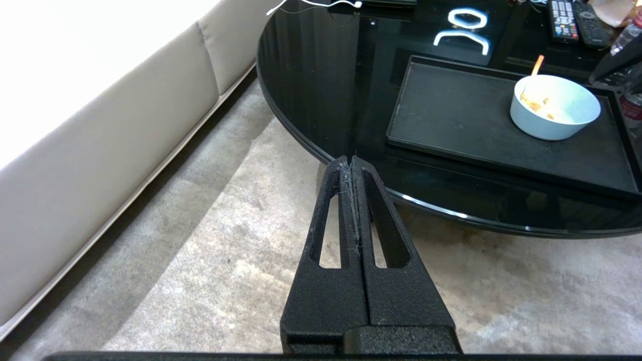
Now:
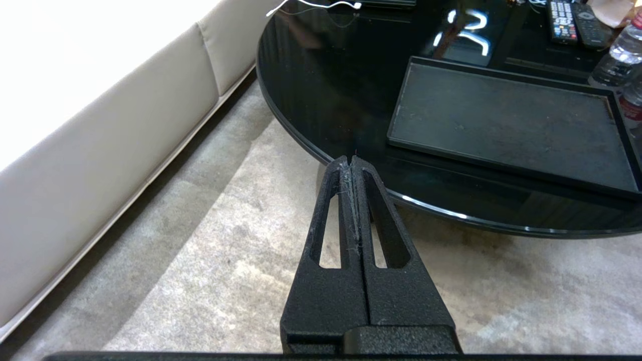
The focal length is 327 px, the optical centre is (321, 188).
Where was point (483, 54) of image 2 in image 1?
[483, 53]
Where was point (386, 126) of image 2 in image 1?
[386, 125]
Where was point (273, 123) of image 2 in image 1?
[273, 122]
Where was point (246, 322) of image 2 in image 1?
[246, 322]
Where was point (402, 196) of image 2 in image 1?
[402, 196]
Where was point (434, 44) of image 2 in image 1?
[434, 43]
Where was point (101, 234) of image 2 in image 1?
[101, 233]
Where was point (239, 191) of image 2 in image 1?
[239, 190]
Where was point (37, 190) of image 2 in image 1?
[37, 189]
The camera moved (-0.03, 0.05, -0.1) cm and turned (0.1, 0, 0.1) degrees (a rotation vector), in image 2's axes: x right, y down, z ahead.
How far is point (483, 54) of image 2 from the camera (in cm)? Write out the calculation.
Same point in image 1: (483, 53)
Lens distortion: small
With the camera's turn undone = (483, 53) rotated by (-0.1, 0, -0.1) degrees = (483, 53)
Disparity in y = 53 - 54 = -1 px, too small to triangulate
Depth: about 66.8 cm
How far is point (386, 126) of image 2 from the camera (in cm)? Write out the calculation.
Same point in image 1: (386, 125)
Lens distortion: small
With the camera's turn undone = (386, 125) rotated by (-0.1, 0, -0.1) degrees = (386, 125)
Disparity in y = 125 - 126 = -1 px, too small to triangulate
Depth: about 53.0 cm
